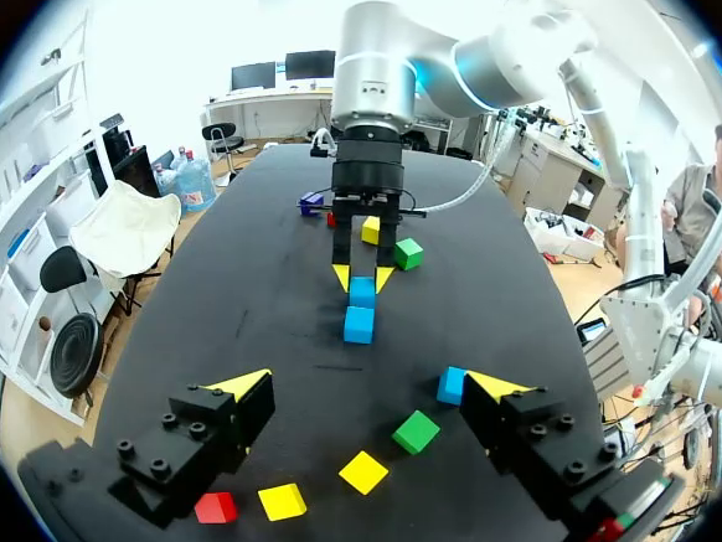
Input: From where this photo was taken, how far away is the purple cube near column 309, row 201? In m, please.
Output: 0.439 metres.
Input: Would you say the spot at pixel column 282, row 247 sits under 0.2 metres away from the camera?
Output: Nope.
